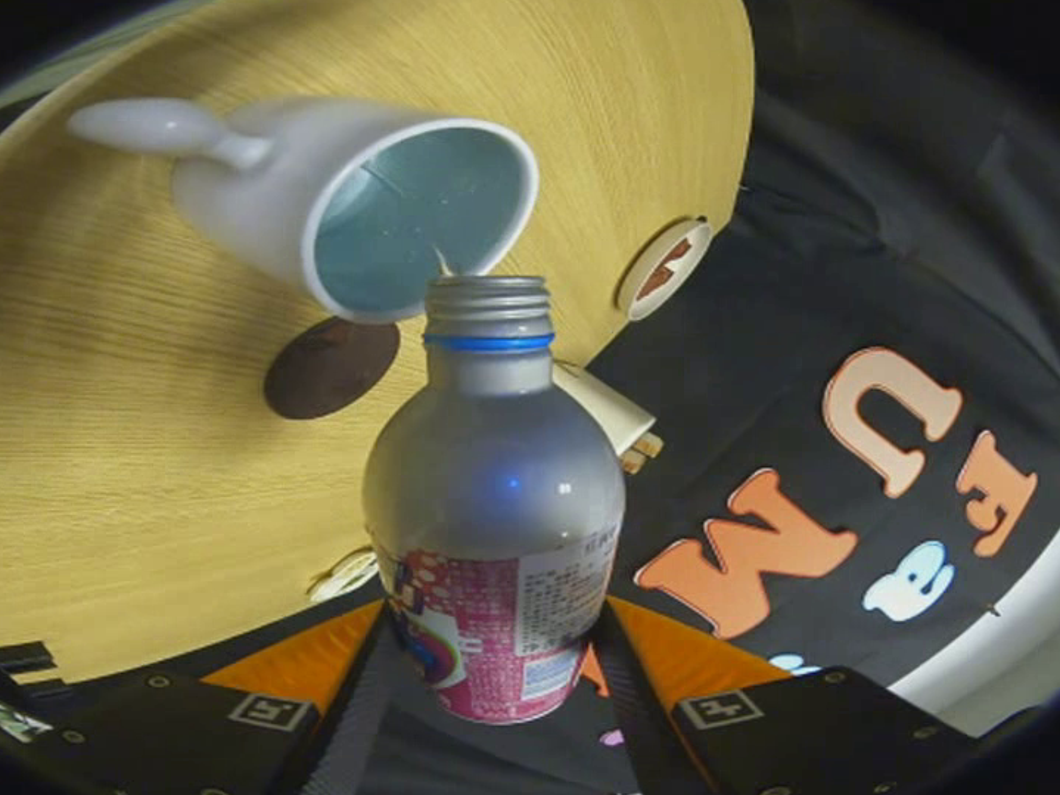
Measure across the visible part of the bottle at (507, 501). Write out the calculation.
Real size ≈ 6.4 cm
Edges: (364, 472), (621, 524)
Apparent size = √((621 − 364)² + (524 − 472)²) = 262 px
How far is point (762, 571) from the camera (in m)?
0.663
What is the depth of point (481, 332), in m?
0.098
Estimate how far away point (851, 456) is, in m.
0.638
